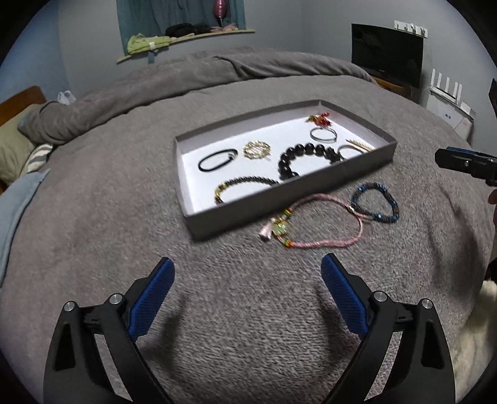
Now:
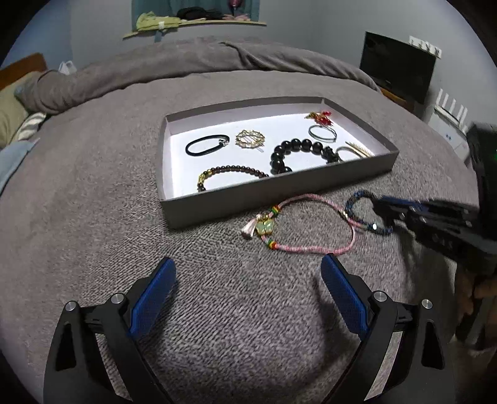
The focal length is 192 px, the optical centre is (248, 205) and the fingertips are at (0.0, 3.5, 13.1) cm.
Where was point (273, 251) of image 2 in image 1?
[290, 249]
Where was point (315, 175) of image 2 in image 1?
[320, 176]
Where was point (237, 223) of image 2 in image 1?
[255, 228]
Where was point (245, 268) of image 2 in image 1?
[266, 266]
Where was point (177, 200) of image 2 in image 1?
[199, 214]
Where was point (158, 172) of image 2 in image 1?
[177, 191]
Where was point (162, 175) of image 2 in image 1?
[181, 192]
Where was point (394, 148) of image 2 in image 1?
[393, 139]
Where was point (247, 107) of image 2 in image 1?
[250, 120]
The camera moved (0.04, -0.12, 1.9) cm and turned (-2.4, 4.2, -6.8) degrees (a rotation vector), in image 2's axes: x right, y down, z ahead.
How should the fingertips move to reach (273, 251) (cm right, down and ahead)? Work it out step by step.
Same point in image 1: (290, 249)
Lens distortion: small
Corrected for the turn = (290, 249) rotated by (2.4, -4.2, 6.8) degrees = (270, 244)
Parallax in y = 244 - 251 = -7 px, too small to triangulate
Depth ≈ 14.2 cm
Right of the camera = (x - centre x) * depth / focal length = (273 - 248) * 14.2 / 192 = 1.8 cm
Down from the camera = (y - centre y) * depth / focal length = (251 - 205) * 14.2 / 192 = 3.4 cm
From the fingertips = (right, down, depth) - fingertips = (1.8, 3.4, 14.2) - (0.0, 3.5, 13.1) = (1.8, -0.1, 1.1) cm
Would closing now pinch that exact spot? maybe
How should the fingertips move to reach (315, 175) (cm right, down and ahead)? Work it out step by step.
Same point in image 1: (320, 176)
Lens distortion: small
Corrected for the turn = (320, 176) rotated by (2.4, -4.2, 6.8) degrees = (308, 176)
Parallax in x = 308 - 315 = -7 px, too small to triangulate
Depth ≈ 16.3 cm
Right of the camera ≈ 6.0 cm
Down from the camera ≈ -2.7 cm
From the fingertips = (right, down, depth) - fingertips = (6.0, -2.7, 16.3) - (0.0, 3.5, 13.1) = (6.0, -6.2, 3.2) cm
Would closing now pinch that exact spot? no
